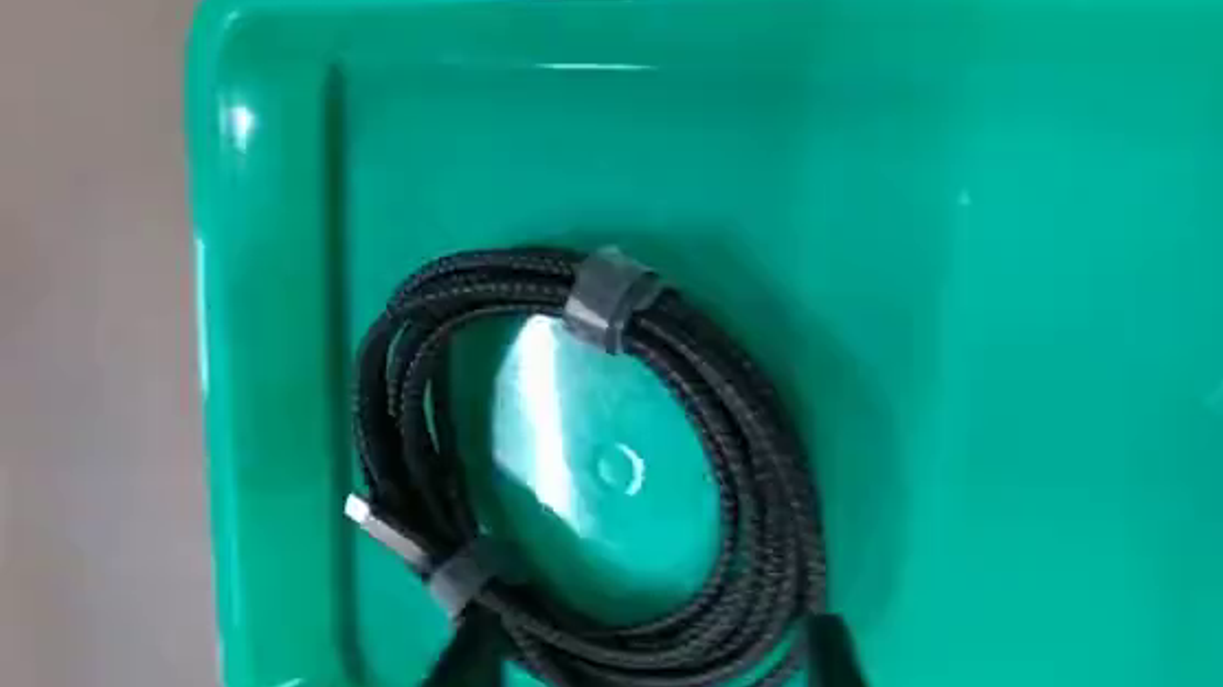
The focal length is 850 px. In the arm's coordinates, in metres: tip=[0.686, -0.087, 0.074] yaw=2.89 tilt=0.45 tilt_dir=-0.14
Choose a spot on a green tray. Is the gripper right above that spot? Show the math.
Green tray: at (1037, 189)
Where the gripper would land: (772, 537)
Gap right in the image ≈ 0.055 m
Gap up in the image ≈ 0.082 m
Image right, in the arm's axes = (cos(yaw), sin(yaw)) = (cos(2.89), sin(2.89)) = (-0.969, 0.249)
Image up, in the arm's axes = (-sin(yaw), cos(yaw)) = (-0.249, -0.969)
Move = gap right × image right + gap up × image up = 0.055 × (-0.969, 0.249) + 0.082 × (-0.249, -0.969) = (-0.074, -0.066) m
Target = tip + move = (0.686, -0.087) + (-0.074, -0.066) = (0.612, -0.153) m
Distance to move = √((-0.074)² + (-0.066)²) = 0.099 m
Lined up (within 0.02 m)? 0.099 ≥ 0.02, so no
